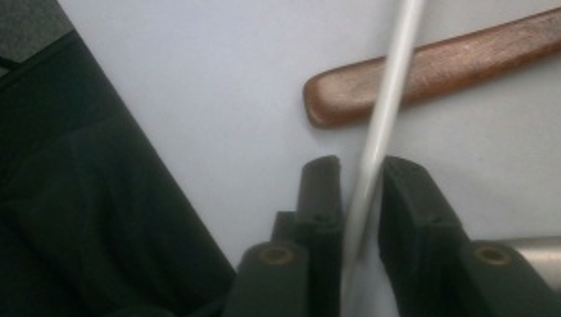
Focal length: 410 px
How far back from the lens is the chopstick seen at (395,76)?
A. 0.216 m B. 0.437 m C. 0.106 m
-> C. 0.106 m
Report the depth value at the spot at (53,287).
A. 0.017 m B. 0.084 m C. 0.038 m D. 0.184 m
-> D. 0.184 m
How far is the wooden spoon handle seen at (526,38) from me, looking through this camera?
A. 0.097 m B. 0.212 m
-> A. 0.097 m
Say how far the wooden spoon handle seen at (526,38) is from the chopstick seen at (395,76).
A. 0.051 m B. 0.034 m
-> B. 0.034 m
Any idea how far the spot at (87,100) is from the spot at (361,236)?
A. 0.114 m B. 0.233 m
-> B. 0.233 m
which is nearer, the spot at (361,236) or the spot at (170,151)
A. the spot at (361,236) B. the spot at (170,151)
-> A. the spot at (361,236)
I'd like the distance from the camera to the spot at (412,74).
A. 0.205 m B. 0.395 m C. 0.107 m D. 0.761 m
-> C. 0.107 m
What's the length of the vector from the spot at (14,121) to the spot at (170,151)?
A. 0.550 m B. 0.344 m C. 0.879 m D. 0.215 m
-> D. 0.215 m
